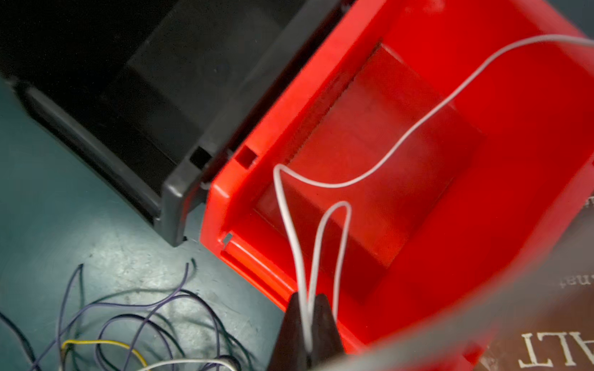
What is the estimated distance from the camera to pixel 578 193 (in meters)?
0.098

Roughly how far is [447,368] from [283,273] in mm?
77

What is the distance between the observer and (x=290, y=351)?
6.8 centimetres

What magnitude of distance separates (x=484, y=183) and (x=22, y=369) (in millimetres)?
324

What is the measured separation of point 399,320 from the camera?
0.131 m

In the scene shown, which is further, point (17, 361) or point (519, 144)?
point (17, 361)

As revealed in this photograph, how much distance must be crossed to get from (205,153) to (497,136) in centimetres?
18.8

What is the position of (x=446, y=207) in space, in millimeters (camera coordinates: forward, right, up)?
(159, 100, -13)

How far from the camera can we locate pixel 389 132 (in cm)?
17.0

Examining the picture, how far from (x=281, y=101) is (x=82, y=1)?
125 mm

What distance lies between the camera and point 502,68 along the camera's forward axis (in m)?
0.126

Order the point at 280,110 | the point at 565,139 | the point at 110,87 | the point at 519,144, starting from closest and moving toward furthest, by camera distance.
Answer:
the point at 280,110 < the point at 565,139 < the point at 519,144 < the point at 110,87

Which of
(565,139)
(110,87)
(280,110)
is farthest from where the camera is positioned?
(110,87)

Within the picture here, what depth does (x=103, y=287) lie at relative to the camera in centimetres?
17.7

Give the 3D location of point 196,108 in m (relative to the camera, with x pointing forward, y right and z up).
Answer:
(0.171, -0.071, 0.052)

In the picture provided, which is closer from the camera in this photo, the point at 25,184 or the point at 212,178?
the point at 212,178

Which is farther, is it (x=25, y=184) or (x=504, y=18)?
(x=25, y=184)

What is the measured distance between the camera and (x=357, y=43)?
100 mm

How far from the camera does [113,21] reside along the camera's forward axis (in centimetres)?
14.3

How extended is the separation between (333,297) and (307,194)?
6.2 centimetres

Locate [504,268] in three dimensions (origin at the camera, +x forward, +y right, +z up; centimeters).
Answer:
(10.3, 8.9, -3.3)

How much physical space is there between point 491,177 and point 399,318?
96mm

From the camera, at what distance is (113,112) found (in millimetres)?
165
